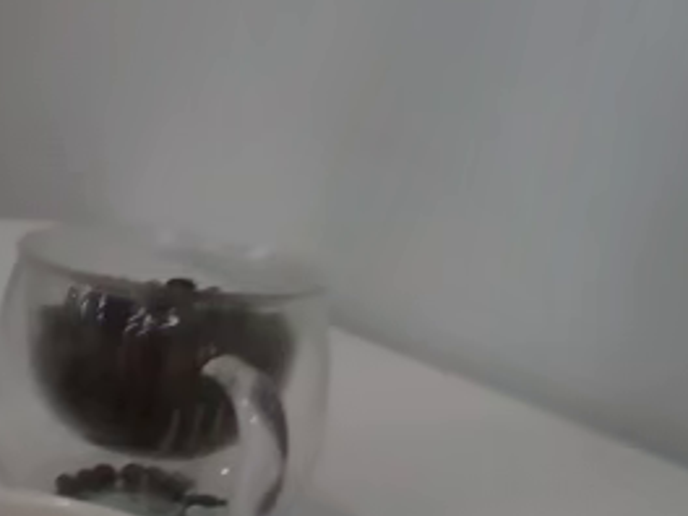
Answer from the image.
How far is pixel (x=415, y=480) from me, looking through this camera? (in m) The camera is 0.529 m from pixel (x=415, y=480).
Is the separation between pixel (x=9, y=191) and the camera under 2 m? Yes
